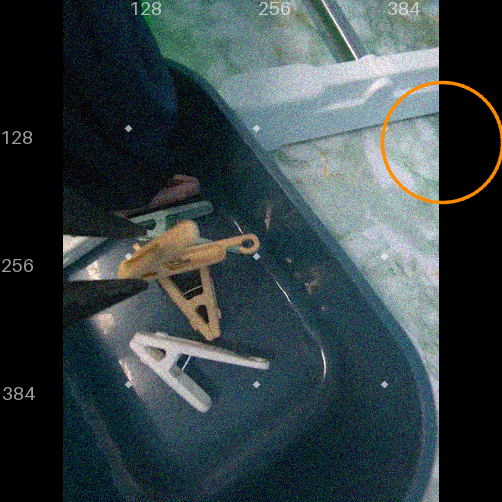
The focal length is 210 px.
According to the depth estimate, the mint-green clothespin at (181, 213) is 143 millimeters from the camera.
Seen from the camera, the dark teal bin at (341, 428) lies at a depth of 113 millimeters.
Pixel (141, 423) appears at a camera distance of 124 millimeters.
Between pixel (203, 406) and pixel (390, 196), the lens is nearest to pixel (203, 406).
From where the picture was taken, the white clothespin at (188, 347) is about 123 millimeters away.
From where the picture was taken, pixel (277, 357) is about 135 millimeters away.
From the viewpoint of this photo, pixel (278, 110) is 141 millimeters away.
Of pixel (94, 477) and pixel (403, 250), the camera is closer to pixel (94, 477).
